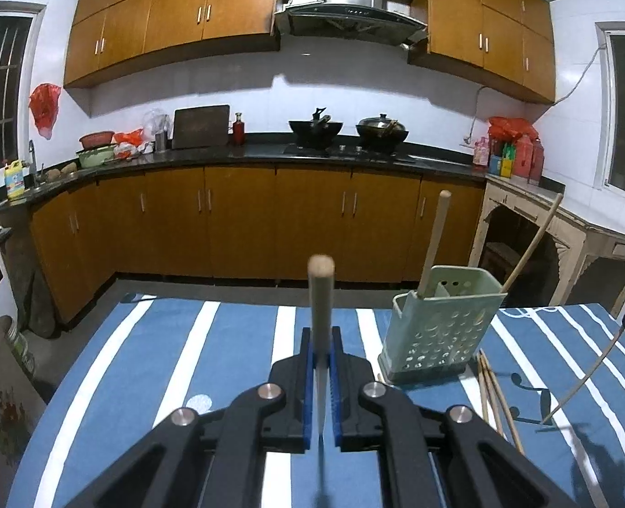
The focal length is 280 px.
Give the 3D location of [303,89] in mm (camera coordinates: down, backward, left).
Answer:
(-1097, -1633, 64)

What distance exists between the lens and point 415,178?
4.437 feet

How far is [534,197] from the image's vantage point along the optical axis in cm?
90.5

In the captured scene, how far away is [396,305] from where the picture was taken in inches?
12.18

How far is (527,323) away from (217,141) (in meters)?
1.896

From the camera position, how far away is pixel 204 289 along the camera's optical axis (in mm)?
1571

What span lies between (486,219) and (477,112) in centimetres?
97.8

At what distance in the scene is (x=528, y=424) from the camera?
9.17 inches

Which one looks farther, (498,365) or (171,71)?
(171,71)

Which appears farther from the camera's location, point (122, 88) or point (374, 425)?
point (122, 88)

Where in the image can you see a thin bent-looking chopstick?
(591, 371)

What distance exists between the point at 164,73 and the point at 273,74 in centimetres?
82.2

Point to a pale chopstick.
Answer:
[321,299]

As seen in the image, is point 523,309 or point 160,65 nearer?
point 523,309

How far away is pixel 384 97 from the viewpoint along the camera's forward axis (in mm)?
1654

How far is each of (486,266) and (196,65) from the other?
2.261 meters

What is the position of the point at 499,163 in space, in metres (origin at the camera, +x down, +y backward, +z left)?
(-0.683, -1.630, -1.352)

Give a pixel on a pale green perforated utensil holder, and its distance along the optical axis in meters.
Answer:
[441, 331], 0.284 meters

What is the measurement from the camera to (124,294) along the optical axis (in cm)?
145.1

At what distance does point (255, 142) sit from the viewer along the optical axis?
5.789 feet
